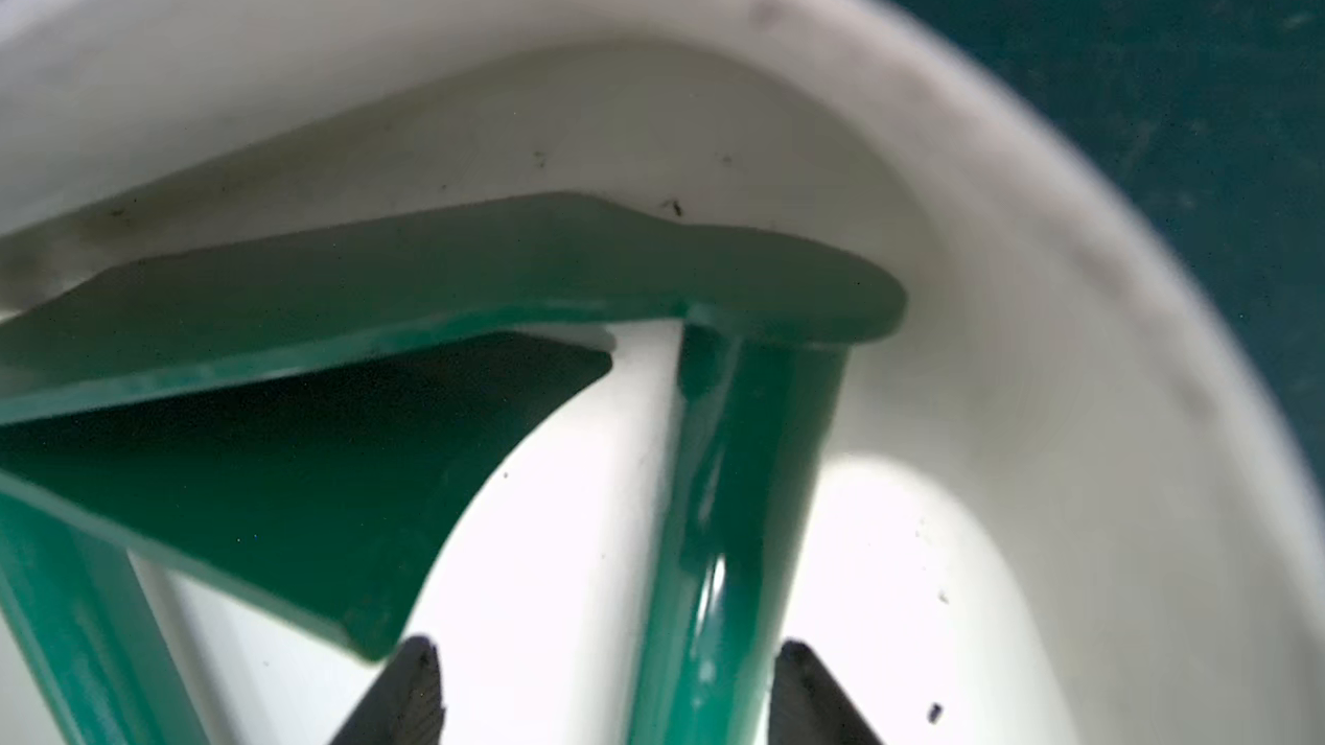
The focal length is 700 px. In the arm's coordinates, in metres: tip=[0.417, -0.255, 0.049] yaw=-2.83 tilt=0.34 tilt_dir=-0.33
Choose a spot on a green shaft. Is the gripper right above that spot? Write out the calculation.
Green shaft: pixel (61, 578)
Going straight down, the gripper lands at: (631, 607)
Gap right in the picture ≈ -0.116 m
Gap up in the picture ≈ -0.015 m, ignoring height (the point only appears above the landing spot because of the viewpoint)
Picture right, in the arm's axes = (cos(yaw), sin(yaw)) = (cos(-2.83), sin(-2.83)) = (-0.952, -0.307)
Picture up, in the arm's axes = (-sin(yaw), cos(yaw)) = (0.307, -0.952)
Move = gap right × picture right + gap up × picture up = -0.116 × (-0.952, -0.307) + (-0.015) × (0.307, -0.952) = (0.106, 0.050) m
Target = tip + move = (0.417, -0.255) + (0.106, 0.050) = (0.523, -0.205) m
Distance to move = √(0.106² + 0.050²) = 0.117 m
Lined up (within 0.02 m)? 0.117 ≥ 0.02, so no
